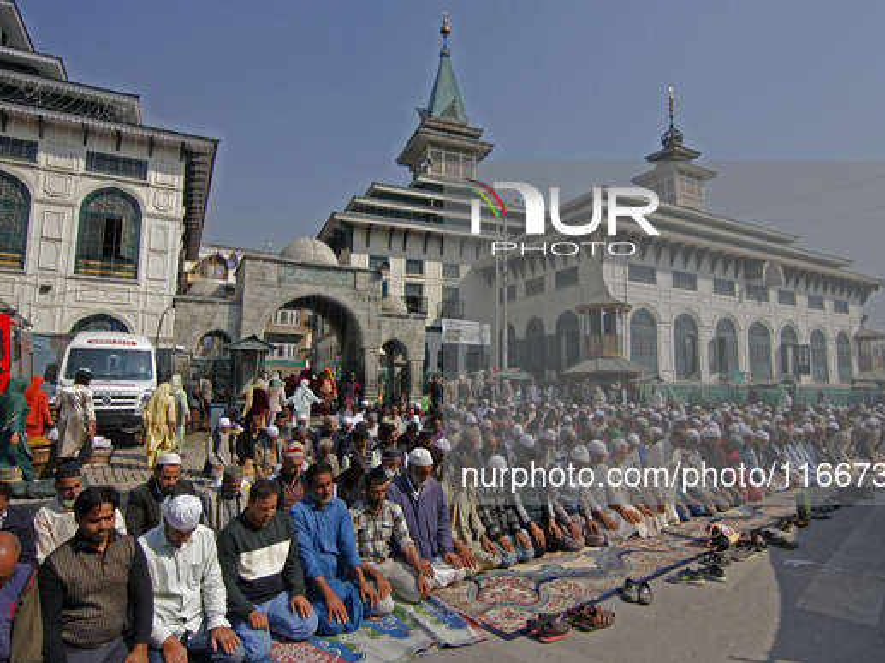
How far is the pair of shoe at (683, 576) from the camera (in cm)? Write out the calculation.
Edges: (666, 578), (704, 581)
Actual span parallel to the image plane ≈ 36.5 cm
Span in the image = √((704 - 666)² + (581 - 578)²) = 38 px
Focal length ≈ 520 px
Distance = focal length · actual span / span in the image = 520 · 36.5 / 38 = 499.5 cm
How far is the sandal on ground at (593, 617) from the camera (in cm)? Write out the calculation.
Edges: (566, 619), (615, 615)
Actual span parallel to the image plane ≈ 37.8 cm
Span in the image = √((615 - 566)² + (619 - 615)²) = 49 px
Distance = focal length · actual span / span in the image = 520 · 37.8 / 49 = 401.1 cm
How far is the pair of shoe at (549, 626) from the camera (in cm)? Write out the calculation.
Edges: (526, 629), (572, 627)
Actual span parallel to the image plane ≈ 33.9 cm
Span in the image = √((572 - 526)² + (629 - 627)²) = 46 px
Distance = focal length · actual span / span in the image = 520 · 33.9 / 46 = 383.2 cm
